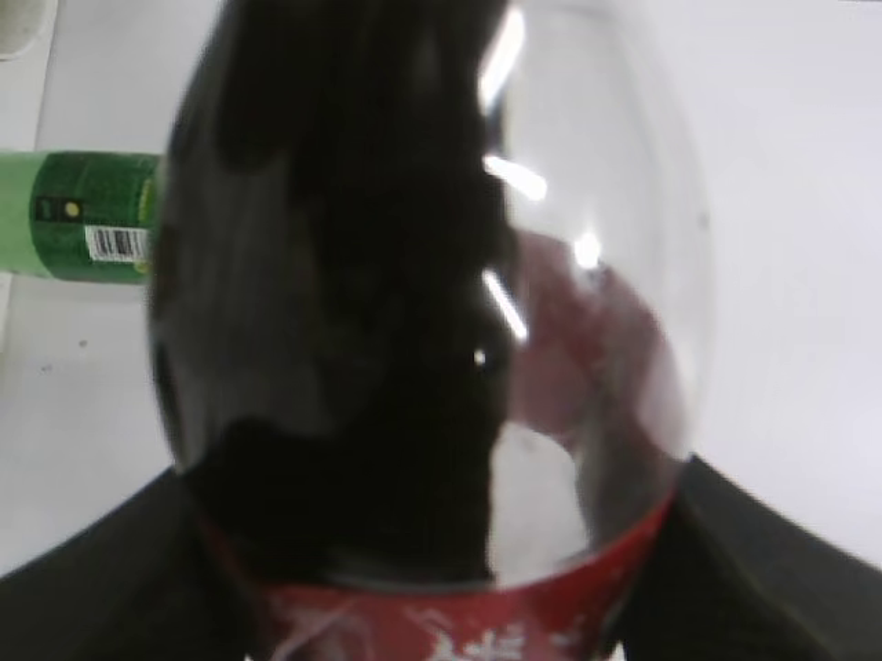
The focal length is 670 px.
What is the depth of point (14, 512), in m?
0.39
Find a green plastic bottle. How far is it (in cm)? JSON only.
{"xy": [77, 210], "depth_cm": 28.2}
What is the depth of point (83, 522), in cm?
38.8
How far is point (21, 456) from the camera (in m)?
0.40
